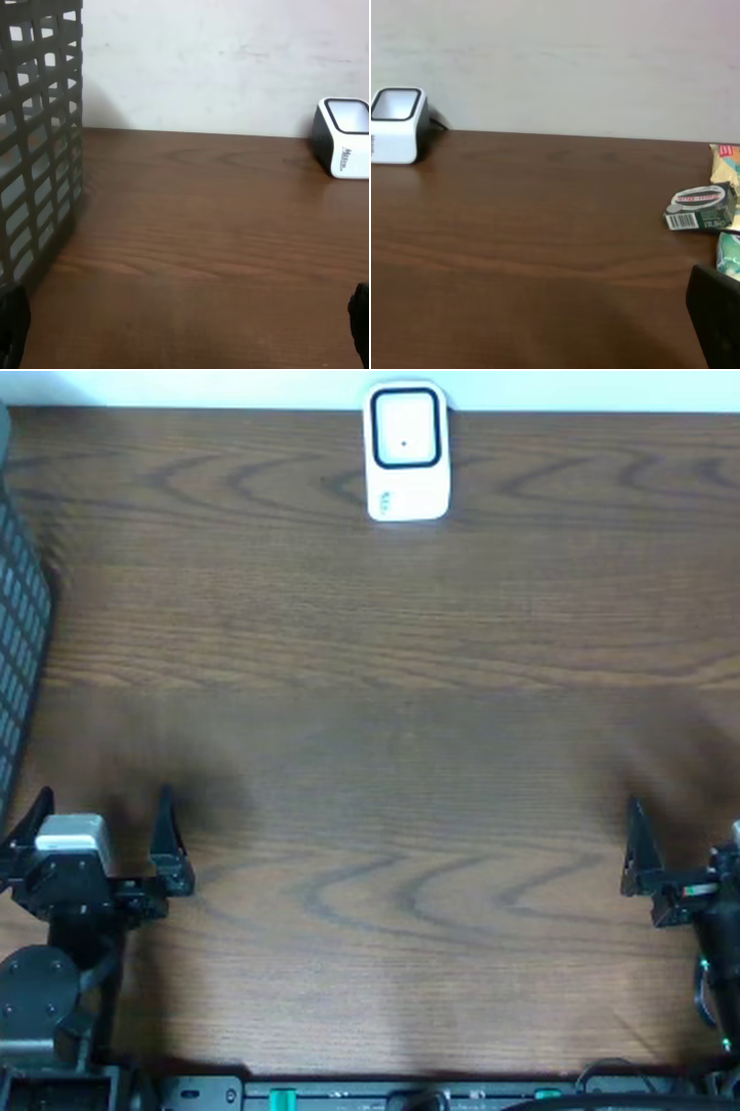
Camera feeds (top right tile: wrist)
- What lateral correction lines the TCP up with the printed barcode at x=681, y=221? Give it in cm. No need to be exact. Use signs: + is right.
= 19
- Moving forward 10 cm along where it's aimed, does the hand stay short of the printed barcode at x=681, y=221?
= Yep.
